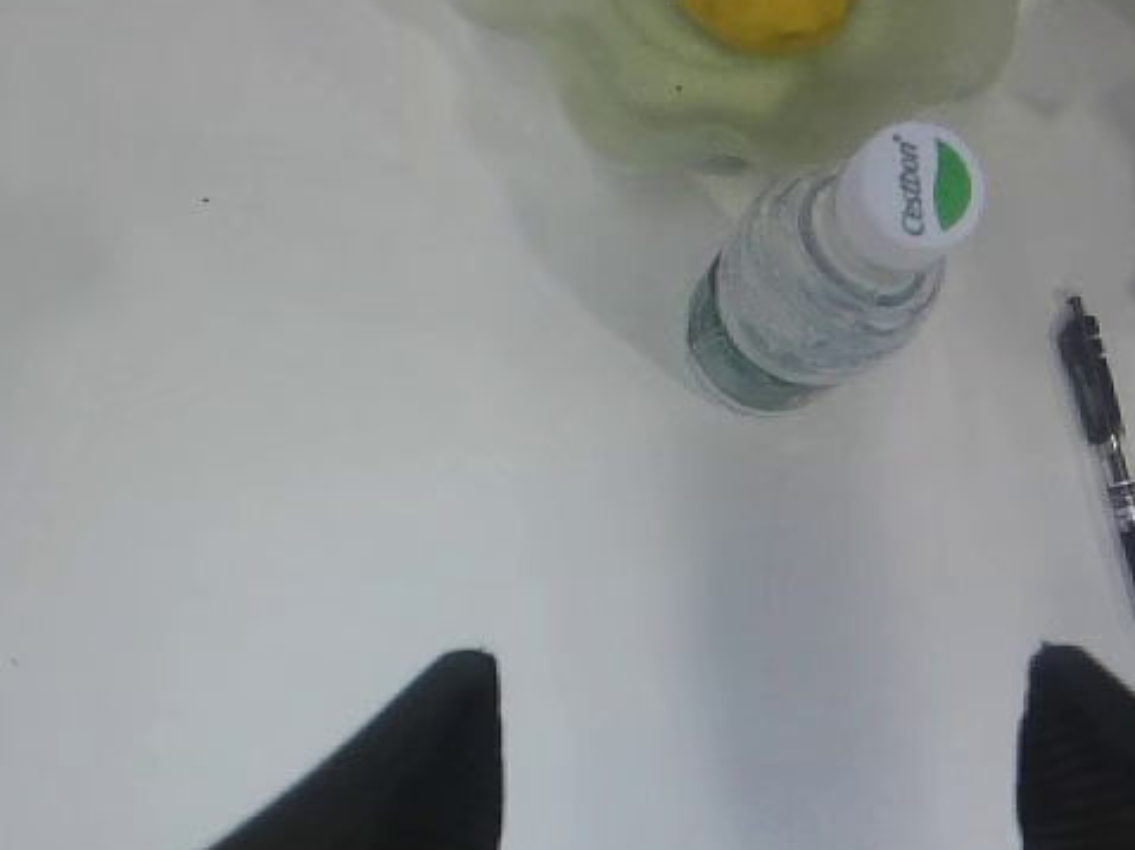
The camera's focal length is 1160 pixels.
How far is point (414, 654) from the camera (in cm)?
39.8
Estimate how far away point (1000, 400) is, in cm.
45.6
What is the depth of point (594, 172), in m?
0.434
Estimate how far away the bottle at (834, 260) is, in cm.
31.6
